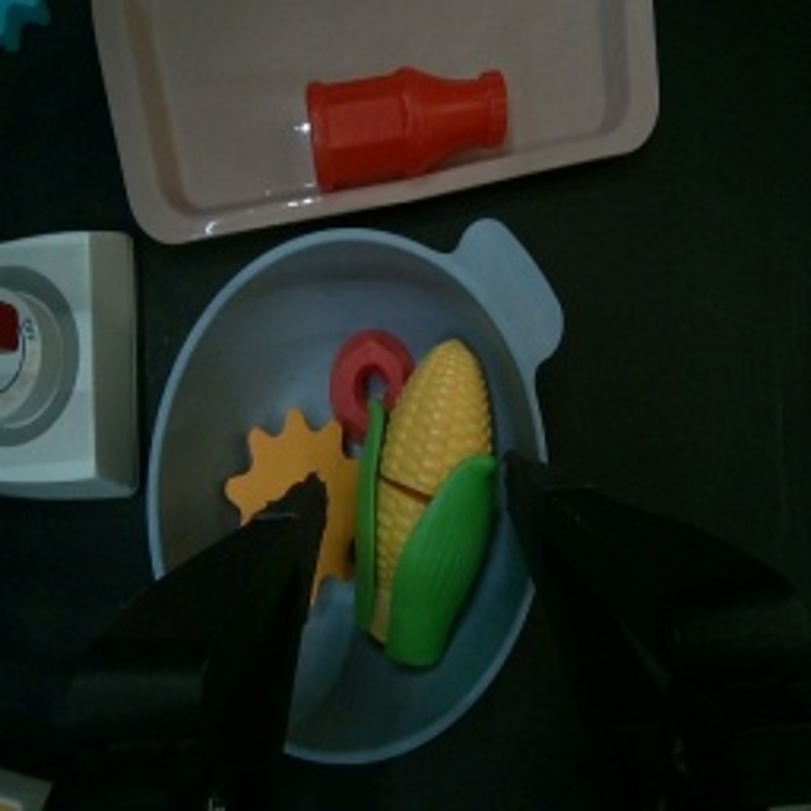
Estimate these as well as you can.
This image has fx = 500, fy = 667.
**Please tell me how long the red bottle located at (413,121) is. Tell me briefly.**
3.1 in or so.

**How far away from the viewer does the red bottle located at (413,121) sit? Answer in a sentence.**
It's 7.6 in away.

**What depth does the camera see the pink tray located at (191,175) at? Tell me briefly.**
Estimated at 8.2 in.

